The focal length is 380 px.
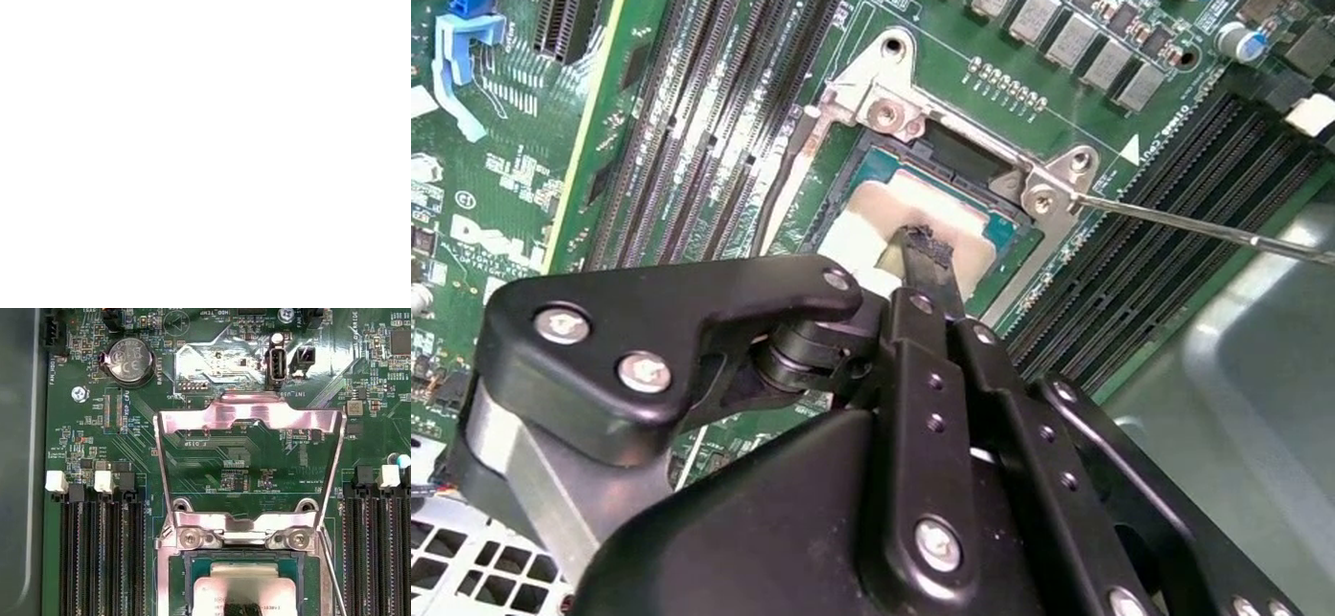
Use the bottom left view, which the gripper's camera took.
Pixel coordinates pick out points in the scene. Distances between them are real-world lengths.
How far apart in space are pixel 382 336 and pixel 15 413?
162 mm

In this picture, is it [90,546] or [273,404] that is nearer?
[273,404]

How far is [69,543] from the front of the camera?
16.8 cm

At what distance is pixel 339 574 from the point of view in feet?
0.53

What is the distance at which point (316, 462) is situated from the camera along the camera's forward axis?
167mm

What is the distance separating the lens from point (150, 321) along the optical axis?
0.17m

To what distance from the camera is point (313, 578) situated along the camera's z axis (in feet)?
0.53

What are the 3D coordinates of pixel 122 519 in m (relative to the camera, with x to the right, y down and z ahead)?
(-0.037, 0.025, 0.168)

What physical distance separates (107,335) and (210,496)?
0.289 ft

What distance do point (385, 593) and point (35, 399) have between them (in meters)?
0.17

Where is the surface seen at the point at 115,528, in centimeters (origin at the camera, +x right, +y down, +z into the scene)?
(-3.9, 2.9, 16.7)

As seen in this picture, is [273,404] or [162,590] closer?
[273,404]

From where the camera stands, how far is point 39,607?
0.558 ft

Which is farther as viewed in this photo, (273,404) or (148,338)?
(148,338)

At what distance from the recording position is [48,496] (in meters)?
0.17

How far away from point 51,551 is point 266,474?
0.334 feet

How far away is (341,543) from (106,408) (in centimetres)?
12.0

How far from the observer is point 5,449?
149 millimetres

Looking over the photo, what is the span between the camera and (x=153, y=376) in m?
0.17

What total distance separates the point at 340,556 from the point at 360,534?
0.50 inches

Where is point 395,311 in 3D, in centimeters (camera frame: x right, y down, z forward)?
(8.6, -6.8, 16.8)
